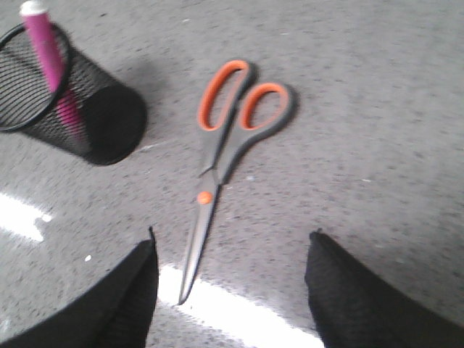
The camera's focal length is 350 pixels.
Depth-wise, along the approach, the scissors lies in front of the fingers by 174 mm.
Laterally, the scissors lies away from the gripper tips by 5 mm left.
